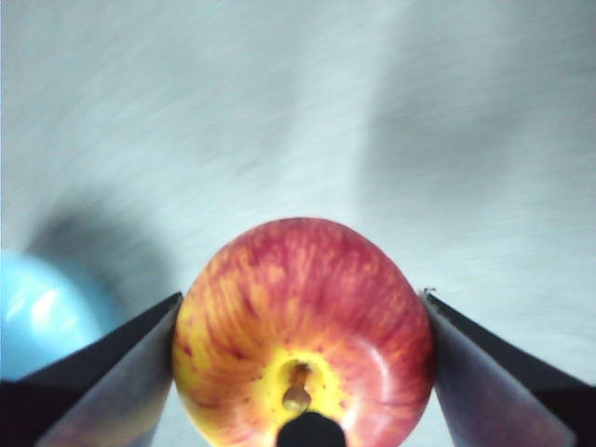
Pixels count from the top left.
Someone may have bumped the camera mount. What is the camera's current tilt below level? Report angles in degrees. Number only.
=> 77
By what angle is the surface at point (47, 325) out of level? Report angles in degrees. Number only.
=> 4
